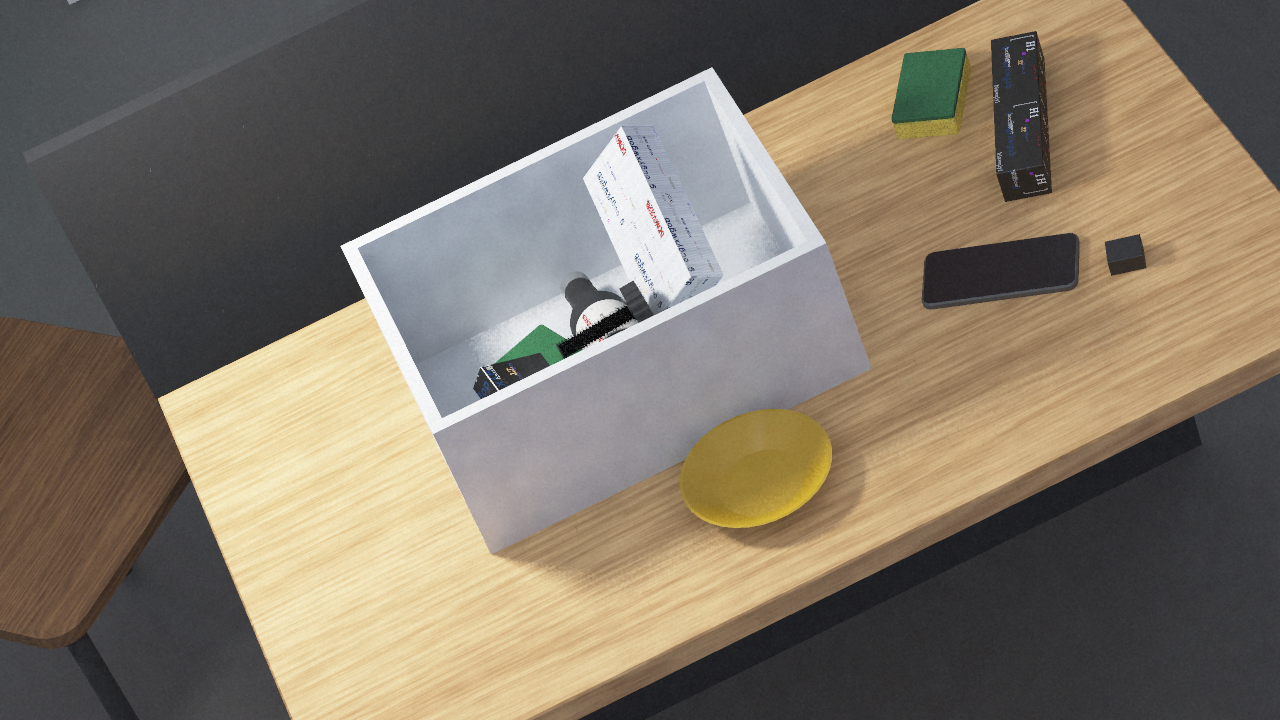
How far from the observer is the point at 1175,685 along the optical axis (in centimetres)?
452.3

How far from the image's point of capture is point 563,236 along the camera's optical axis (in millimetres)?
3896

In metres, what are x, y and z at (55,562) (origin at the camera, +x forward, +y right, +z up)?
(4.522, -0.667, -0.231)

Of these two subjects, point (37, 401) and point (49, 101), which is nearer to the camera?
point (37, 401)

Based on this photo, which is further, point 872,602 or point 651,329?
point 872,602

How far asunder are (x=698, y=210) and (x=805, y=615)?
0.906 metres

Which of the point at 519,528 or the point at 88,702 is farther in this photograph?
the point at 88,702

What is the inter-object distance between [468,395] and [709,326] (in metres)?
0.336

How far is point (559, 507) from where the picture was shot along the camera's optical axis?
12.187 ft

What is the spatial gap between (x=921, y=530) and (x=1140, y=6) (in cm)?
191.3

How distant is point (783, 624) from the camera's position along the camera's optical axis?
4.704 metres

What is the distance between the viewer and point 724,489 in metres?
3.685

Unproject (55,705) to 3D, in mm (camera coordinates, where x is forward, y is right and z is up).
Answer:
(5026, -741, -438)

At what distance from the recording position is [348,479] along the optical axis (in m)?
3.848

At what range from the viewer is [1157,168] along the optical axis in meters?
3.820

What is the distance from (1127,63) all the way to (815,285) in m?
0.483

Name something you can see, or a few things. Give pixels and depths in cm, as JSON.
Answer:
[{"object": "plate", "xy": [755, 468], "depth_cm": 369.2}, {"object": "sponge", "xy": [931, 93], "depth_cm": 394.7}]

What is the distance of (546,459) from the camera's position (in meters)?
3.672
